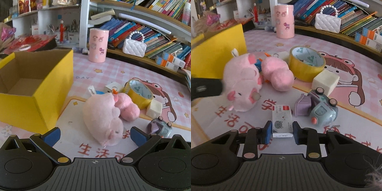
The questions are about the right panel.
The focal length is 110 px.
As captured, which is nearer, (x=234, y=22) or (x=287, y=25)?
(x=287, y=25)

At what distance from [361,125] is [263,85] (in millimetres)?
225

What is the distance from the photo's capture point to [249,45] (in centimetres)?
41.8

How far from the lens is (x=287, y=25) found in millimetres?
413

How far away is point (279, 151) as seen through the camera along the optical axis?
0.487 feet

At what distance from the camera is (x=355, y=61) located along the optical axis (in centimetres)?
33.0

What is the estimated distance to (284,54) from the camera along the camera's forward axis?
0.955ft

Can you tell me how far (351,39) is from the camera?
0.40m

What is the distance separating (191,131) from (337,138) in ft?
0.86

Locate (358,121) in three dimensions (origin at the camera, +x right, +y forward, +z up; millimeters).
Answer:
(141, 175, -50)

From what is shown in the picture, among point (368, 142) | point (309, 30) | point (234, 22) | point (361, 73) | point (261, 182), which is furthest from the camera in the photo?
point (234, 22)

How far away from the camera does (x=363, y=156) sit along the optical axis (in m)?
0.05

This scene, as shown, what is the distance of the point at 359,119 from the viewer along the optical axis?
17.8 cm

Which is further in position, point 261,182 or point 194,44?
point 194,44

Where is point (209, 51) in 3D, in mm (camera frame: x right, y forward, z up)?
(-183, 199, 108)

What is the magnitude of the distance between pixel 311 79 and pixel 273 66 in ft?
0.30

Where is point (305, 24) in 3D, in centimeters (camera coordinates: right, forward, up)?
(10.4, 49.7, 38.2)

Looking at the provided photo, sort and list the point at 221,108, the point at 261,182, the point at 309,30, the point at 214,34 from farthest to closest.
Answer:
1. the point at 309,30
2. the point at 214,34
3. the point at 221,108
4. the point at 261,182

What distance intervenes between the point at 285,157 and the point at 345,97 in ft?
0.69

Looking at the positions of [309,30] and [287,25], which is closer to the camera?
[287,25]

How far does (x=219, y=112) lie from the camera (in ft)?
0.64

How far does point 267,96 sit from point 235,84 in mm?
74

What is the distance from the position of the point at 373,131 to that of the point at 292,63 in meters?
0.23
